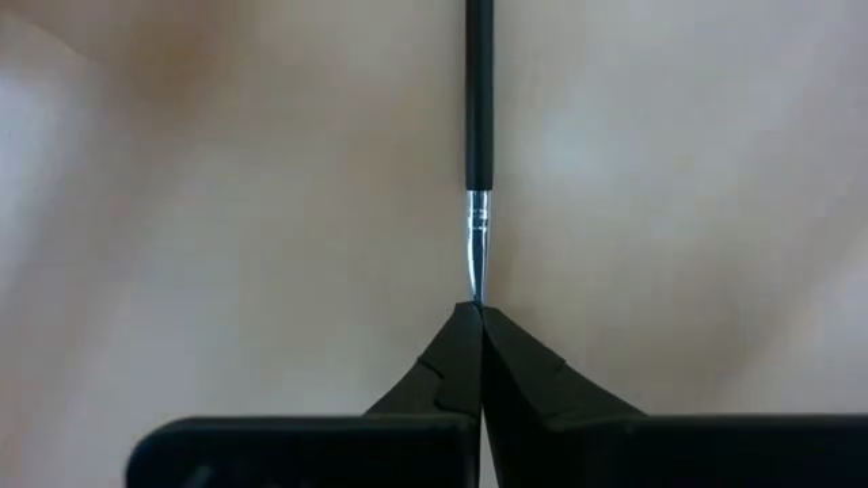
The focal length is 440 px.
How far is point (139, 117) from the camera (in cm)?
9.3
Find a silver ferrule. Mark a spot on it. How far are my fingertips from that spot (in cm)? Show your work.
Where the fingertips would meet: at (478, 325), depth: about 11.0 cm
Silver ferrule: at (478, 197), depth: about 9.8 cm
Ahead = object depth - fingertip depth = 9.8 - 11.0 = -1.2 cm
Right of the fingertips: about -0.1 cm
Down from the fingertips: about -3.0 cm
Straight-line distance = sqrt(ahead^2 + right^2 + down^2) = sqrt((-1.2)^2 + (-0.1)^2 + (-3.0)^2) = 3.2 cm
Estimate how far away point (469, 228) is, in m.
0.100
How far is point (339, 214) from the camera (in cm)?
9.9
